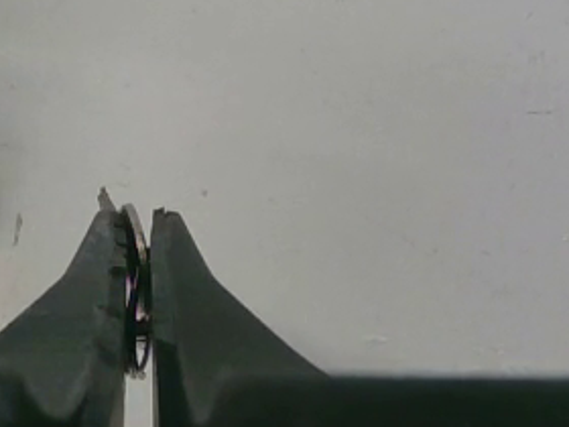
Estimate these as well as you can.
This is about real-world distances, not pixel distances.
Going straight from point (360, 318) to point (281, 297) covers 3.2 centimeters.
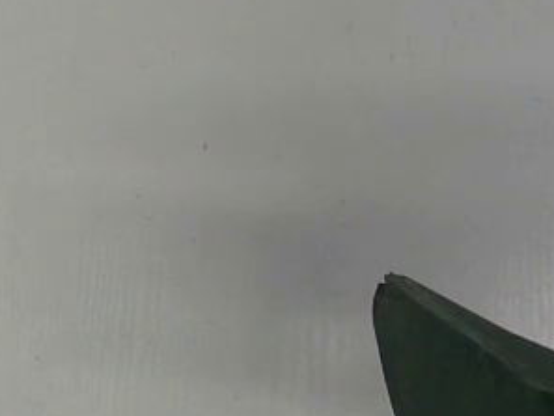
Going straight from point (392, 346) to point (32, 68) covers 26.3 centimeters.
